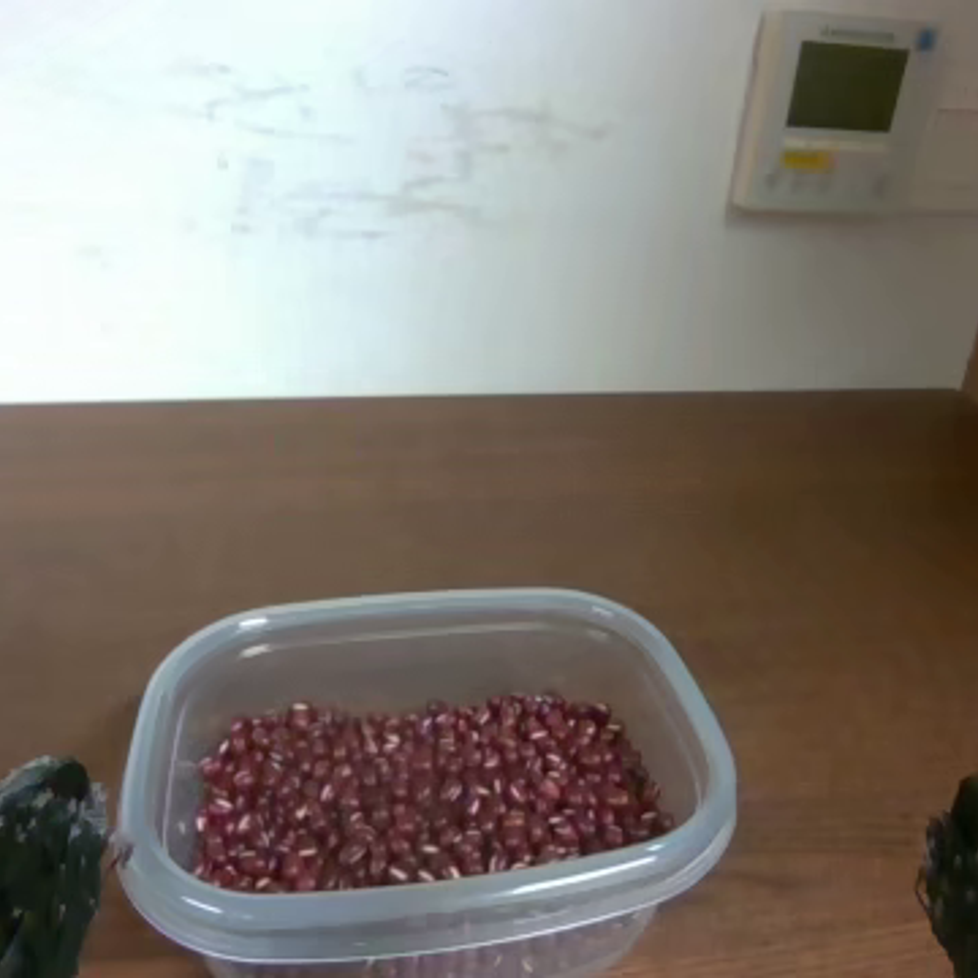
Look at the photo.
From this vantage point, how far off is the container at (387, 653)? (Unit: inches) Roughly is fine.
around 12 in
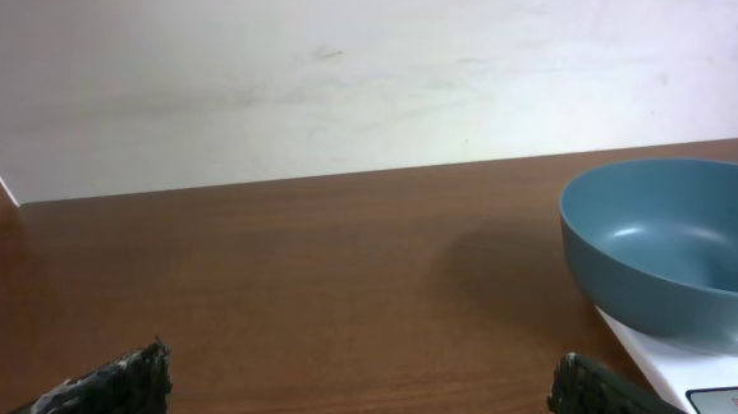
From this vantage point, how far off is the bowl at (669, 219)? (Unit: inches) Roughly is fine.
around 13 in
